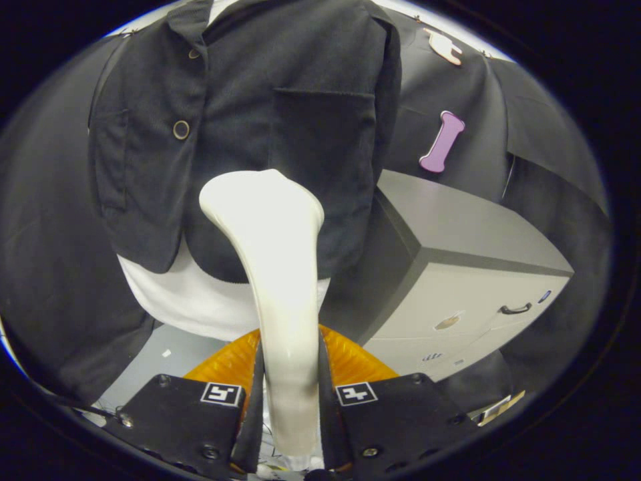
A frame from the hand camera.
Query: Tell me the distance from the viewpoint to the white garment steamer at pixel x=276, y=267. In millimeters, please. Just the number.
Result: 121
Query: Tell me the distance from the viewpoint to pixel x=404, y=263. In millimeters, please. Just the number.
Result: 180
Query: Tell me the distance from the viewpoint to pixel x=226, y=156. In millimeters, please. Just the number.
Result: 181
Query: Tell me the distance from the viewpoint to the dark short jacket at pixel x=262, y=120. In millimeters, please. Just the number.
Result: 169
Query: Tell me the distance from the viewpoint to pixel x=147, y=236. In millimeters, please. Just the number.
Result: 210
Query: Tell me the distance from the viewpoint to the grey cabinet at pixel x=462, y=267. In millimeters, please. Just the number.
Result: 174
